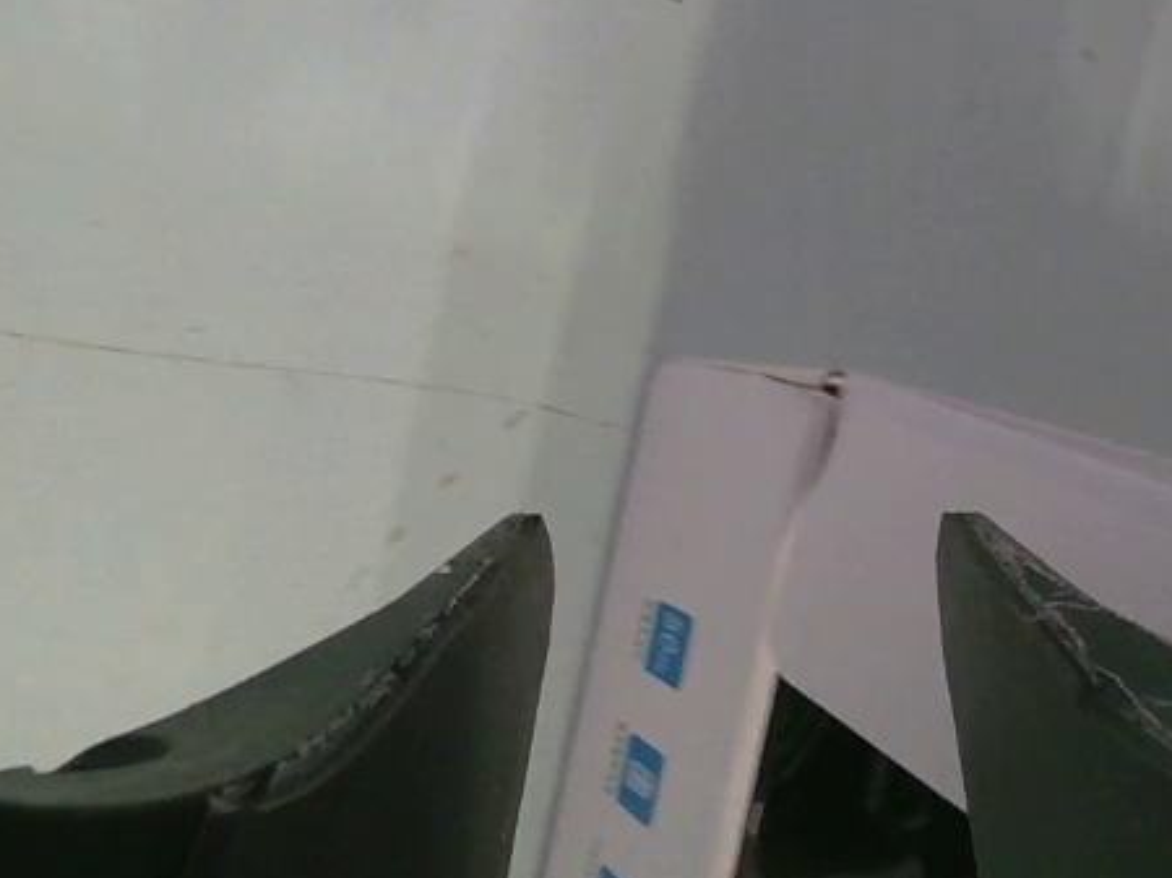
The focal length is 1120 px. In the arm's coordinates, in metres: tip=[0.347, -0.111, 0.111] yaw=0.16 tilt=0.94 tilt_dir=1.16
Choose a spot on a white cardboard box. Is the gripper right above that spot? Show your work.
White cardboard box: at (803, 472)
Where the gripper would land: (443, 442)
Offset right in the image ≈ 0.049 m
Offset up in the image ≈ -0.003 m
Image right, in the arm's axes = (cos(yaw), sin(yaw)) = (cos(0.16), sin(0.16)) = (0.987, 0.159)
Image up, in the arm's axes = (-sin(yaw), cos(yaw)) = (-0.159, 0.987)
Move = offset right * image right + offset up * image up = 0.049 * (0.987, 0.159) + (-0.003) * (-0.159, 0.987) = (0.049, 0.005) m
Goal = tip + move = (0.347, -0.111) + (0.049, 0.005) = (0.396, -0.106) m
Length of the move = sqrt(0.049^2 + 0.005^2) = 0.049 m
Lined up (within 0.02 m)? 0.049 >= 0.02, so no
